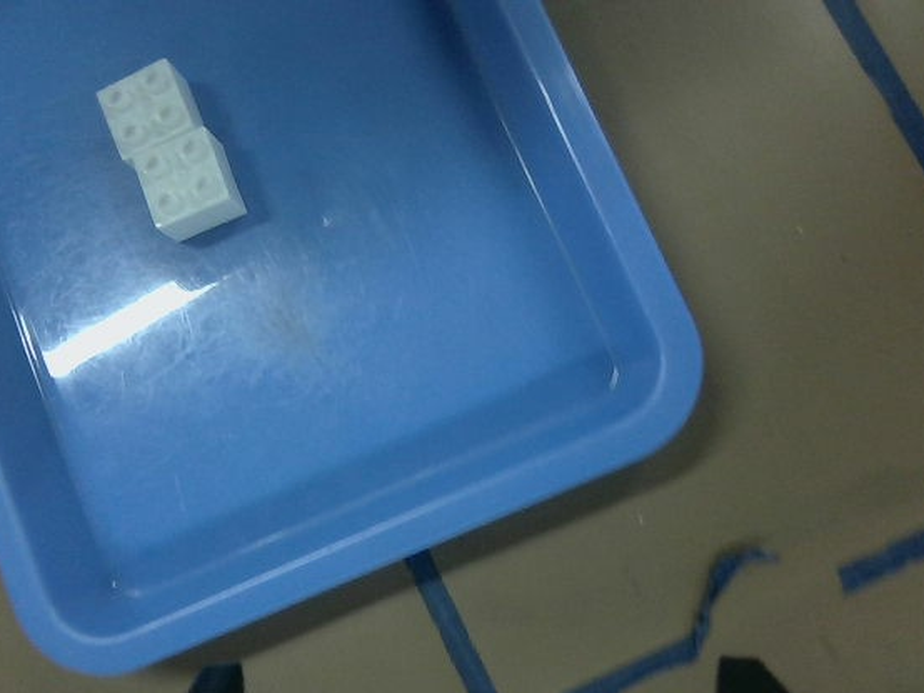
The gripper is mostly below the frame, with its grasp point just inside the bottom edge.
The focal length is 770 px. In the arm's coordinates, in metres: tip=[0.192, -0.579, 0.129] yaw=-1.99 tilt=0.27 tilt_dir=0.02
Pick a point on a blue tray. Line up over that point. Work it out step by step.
Blue tray: pixel (436, 334)
Going straight down, the gripper lands at: (495, 607)
Gap right in the image ≈ -0.020 m
Gap up in the image ≈ 0.106 m
Image right, in the arm's axes = (cos(yaw), sin(yaw)) = (cos(-1.99), sin(-1.99)) = (-0.407, -0.913)
Image up, in the arm's axes = (-sin(yaw), cos(yaw)) = (0.913, -0.407)
Move = gap right · image right + gap up · image up = -0.020 · (-0.407, -0.913) + 0.106 · (0.913, -0.407) = (0.105, -0.025) m
New position = tip + move = (0.192, -0.579) + (0.105, -0.025) = (0.297, -0.604) m
Distance to move = √(0.105² + (-0.025)²) = 0.108 m
Lined up before the move (within 0.02 m)? 0.108 ≥ 0.02, so no
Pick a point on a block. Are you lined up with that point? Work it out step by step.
Block: pixel (184, 174)
Going straight down, the gripper lands at: (495, 607)
Gap right in the image ≈ -0.116 m
Gap up in the image ≈ 0.169 m
Image right, in the arm's axes = (cos(yaw), sin(yaw)) = (cos(-1.99), sin(-1.99)) = (-0.407, -0.913)
Image up, in the arm's axes = (-sin(yaw), cos(yaw)) = (0.913, -0.407)
Move = gap right · image right + gap up · image up = -0.116 · (-0.407, -0.913) + 0.169 · (0.913, -0.407) = (0.202, 0.037) m
New position = tip + move = (0.192, -0.579) + (0.202, 0.037) = (0.394, -0.542) m
Distance to move = √(0.202² + 0.037²) = 0.205 m
Lined up (within 0.02 m)? 0.205 ≥ 0.02, so no
